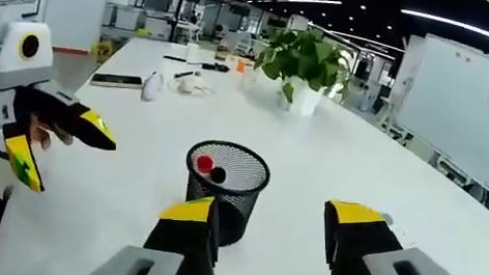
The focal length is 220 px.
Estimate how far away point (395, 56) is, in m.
4.606
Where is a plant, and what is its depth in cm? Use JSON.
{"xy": [300, 54], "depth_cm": 68.4}
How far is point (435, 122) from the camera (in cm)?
93.4
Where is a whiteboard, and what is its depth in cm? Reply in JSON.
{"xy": [448, 110], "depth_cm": 87.3}
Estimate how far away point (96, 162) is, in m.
0.253
